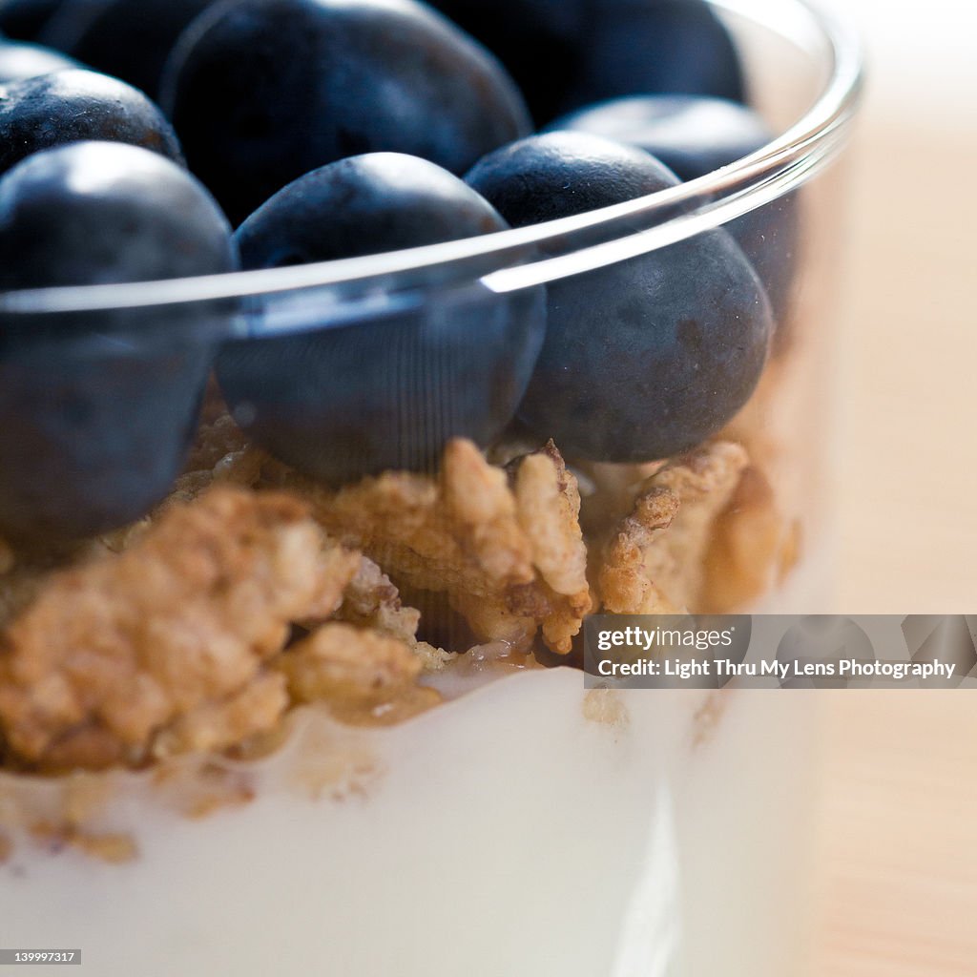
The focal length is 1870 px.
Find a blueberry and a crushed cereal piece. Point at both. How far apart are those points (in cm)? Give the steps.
Blueberry: at (632, 311), depth ~ 9.0 cm
Crushed cereal piece: at (472, 541), depth ~ 8.6 cm
Difference across the image ~ 1.3 cm
Depth difference = 9.0 - 8.6 = 0.4 cm
Distance = sqrt(difference across the image**2 + depth difference**2) = sqrt(1.3**2 + 0.4**2) = 1.4 cm
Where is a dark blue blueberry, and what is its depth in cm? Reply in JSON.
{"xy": [387, 346], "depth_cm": 8.1}
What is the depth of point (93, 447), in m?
0.080
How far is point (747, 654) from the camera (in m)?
0.104
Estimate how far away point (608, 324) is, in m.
0.089
